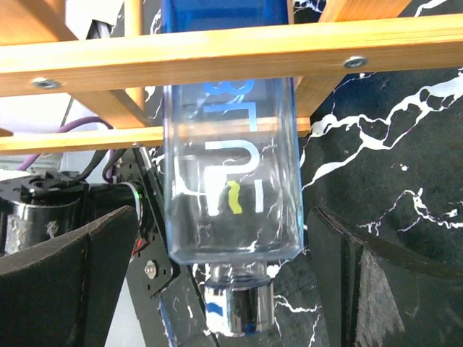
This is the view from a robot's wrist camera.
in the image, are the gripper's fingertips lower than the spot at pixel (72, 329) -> no
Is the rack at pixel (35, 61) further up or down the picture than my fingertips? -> up
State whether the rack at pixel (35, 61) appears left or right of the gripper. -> left
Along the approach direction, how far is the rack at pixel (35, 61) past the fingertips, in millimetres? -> 5 millimetres
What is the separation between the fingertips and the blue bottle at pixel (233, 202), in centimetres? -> 1.5 centimetres
